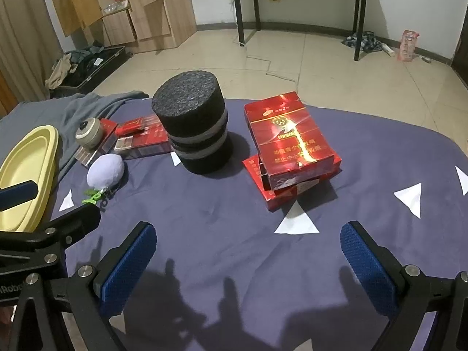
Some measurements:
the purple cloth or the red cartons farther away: The purple cloth
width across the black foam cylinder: 2.4in
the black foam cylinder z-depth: 8.0in
